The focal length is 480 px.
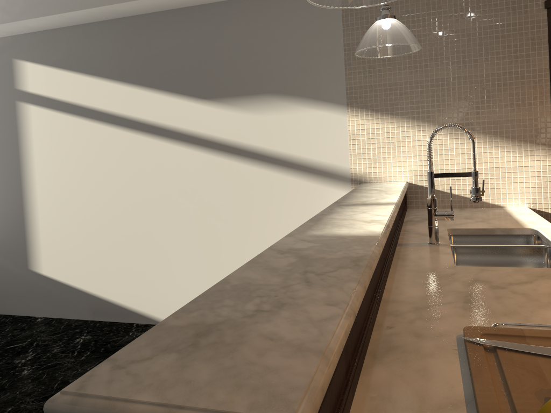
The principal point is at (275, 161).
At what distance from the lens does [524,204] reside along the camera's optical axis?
2.98 metres

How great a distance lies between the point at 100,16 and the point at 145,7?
0.43m

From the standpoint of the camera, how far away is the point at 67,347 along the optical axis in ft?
11.5

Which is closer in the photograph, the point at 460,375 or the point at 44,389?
the point at 460,375

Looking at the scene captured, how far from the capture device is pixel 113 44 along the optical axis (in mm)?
3848

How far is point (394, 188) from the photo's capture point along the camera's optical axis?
2.81 meters

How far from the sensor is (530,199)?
2971 mm

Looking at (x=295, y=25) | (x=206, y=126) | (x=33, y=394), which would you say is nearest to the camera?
(x=33, y=394)

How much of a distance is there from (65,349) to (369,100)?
282cm

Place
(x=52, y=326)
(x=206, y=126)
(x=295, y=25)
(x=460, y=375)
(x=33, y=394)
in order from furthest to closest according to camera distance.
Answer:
(x=52, y=326) → (x=206, y=126) → (x=295, y=25) → (x=33, y=394) → (x=460, y=375)

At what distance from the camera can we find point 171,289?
12.4ft

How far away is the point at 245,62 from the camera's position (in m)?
3.51

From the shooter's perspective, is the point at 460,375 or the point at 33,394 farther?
the point at 33,394

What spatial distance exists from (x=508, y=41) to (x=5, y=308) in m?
4.65

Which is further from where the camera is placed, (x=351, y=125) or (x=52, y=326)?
(x=52, y=326)

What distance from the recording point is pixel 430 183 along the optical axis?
208 cm

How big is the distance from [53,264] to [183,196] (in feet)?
4.68

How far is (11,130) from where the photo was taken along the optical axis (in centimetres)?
421

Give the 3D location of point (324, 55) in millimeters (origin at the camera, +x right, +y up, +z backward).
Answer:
(345, 743, -3327)

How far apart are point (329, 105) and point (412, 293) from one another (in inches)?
80.8

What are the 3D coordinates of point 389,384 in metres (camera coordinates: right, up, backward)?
(0.22, -0.43, -0.92)

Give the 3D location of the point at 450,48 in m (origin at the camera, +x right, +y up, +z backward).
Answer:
(1.13, 0.73, -3.07)

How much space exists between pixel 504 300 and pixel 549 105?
6.64 ft
